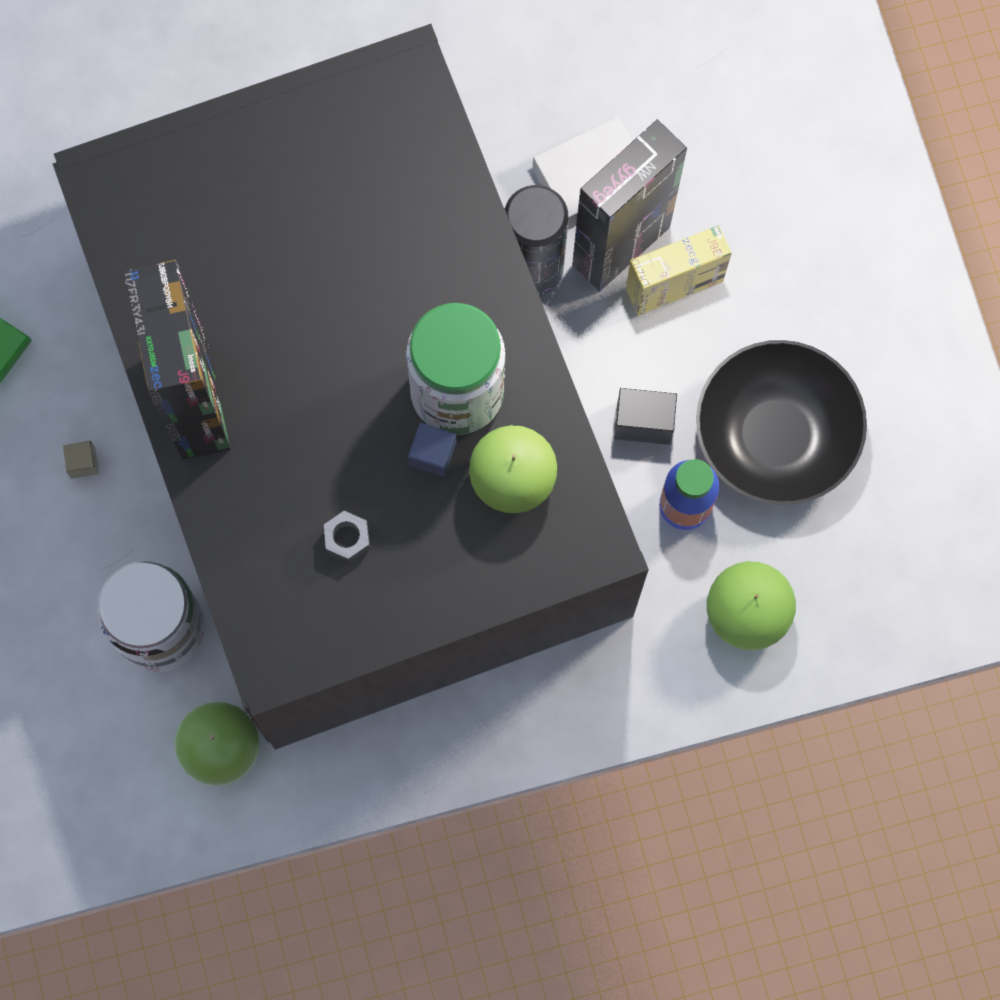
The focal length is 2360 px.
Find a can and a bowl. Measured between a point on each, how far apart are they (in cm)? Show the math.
Can: at (540, 232), depth ≈ 191.3 cm
Bowl: at (781, 422), depth ≈ 201.2 cm
Offset across the image ≈ 25.6 cm
Depth offset = 201.2 - 191.3 = 9.9 cm
Straight-line distance = √(offset across the image² + depth offset²) = √(25.6² + 9.9²) = 27.4 cm
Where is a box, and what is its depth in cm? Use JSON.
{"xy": [628, 204], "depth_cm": 187.4}
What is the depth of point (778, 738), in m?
2.713
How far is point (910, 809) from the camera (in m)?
2.694
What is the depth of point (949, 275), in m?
2.048
